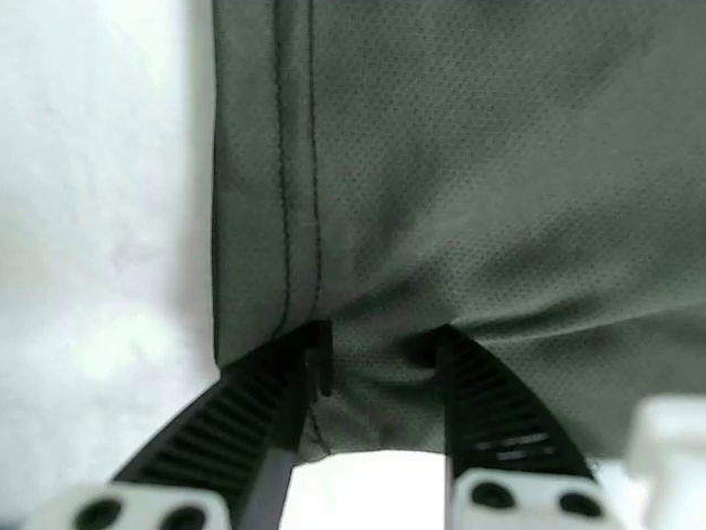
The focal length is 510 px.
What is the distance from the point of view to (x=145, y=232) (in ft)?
0.424

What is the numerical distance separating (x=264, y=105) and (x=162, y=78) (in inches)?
0.92

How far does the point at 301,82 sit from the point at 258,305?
5.3cm

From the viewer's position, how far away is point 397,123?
4.18 inches

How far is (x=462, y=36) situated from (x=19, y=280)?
126mm

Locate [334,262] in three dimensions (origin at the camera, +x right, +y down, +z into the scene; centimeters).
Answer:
(-0.5, -0.1, 12.0)

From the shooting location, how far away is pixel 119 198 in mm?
125

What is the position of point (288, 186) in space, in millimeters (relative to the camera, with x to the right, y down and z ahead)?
(-15, -18, 113)

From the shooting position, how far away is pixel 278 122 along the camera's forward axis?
11.8 centimetres

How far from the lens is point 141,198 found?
0.125m

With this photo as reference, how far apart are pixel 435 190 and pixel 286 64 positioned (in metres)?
0.044

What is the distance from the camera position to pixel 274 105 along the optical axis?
4.61 inches

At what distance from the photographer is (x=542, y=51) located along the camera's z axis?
112 mm

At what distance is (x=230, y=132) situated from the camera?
116 mm

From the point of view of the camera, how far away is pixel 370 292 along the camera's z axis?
0.124 m

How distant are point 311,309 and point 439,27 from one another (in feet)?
0.229

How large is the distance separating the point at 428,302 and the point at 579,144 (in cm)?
4.9

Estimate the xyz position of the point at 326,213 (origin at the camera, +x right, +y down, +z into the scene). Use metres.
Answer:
(-0.006, -0.012, 0.114)
